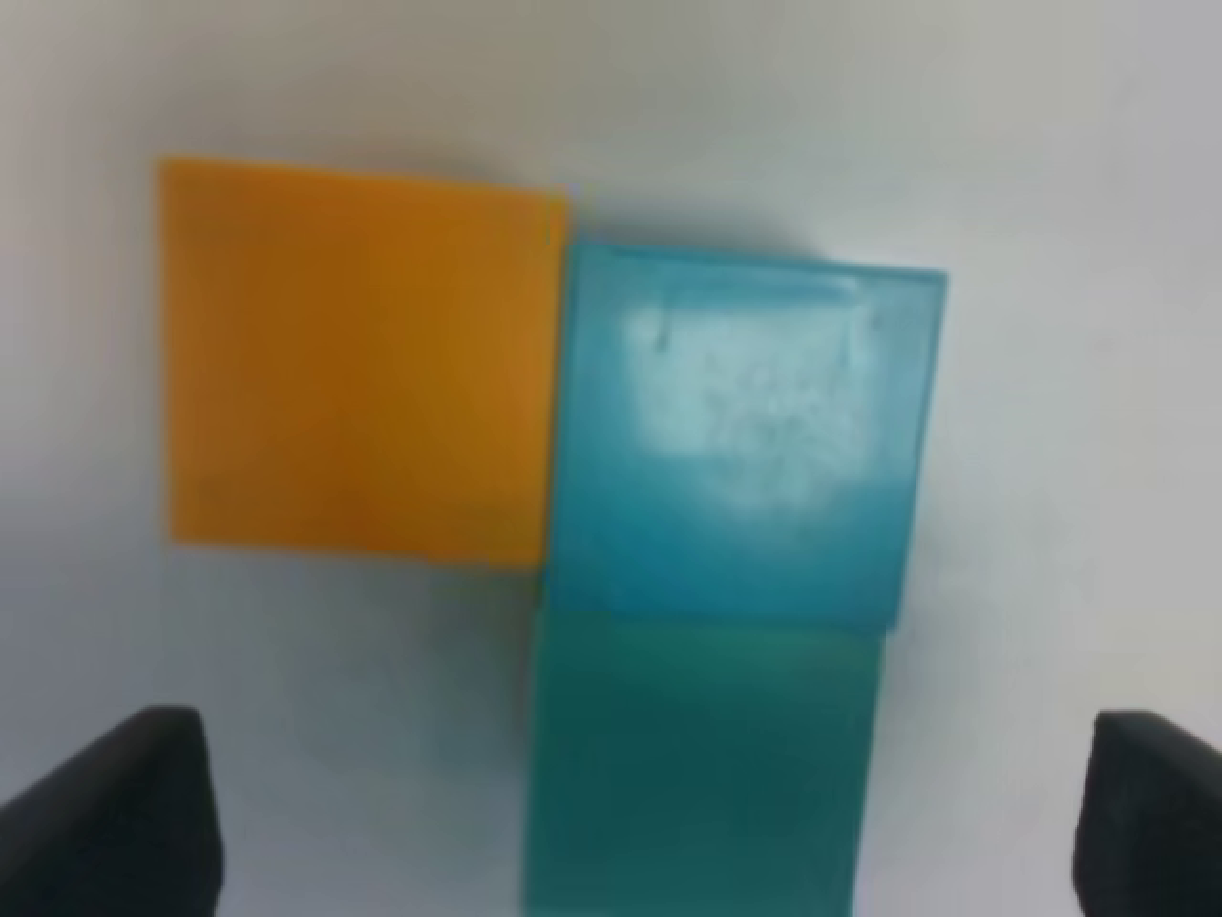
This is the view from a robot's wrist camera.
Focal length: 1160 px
- For a 9 centimetres opening, is the orange block at (363,363) narrow enough? True or false?
- True
- Depth estimate for the orange block at (363,363), please. Answer in centimetres.
- 11.8 centimetres
- The orange block at (363,363) to the teal-green block at (695,763), how far (centimetres)?
- 5.8 centimetres
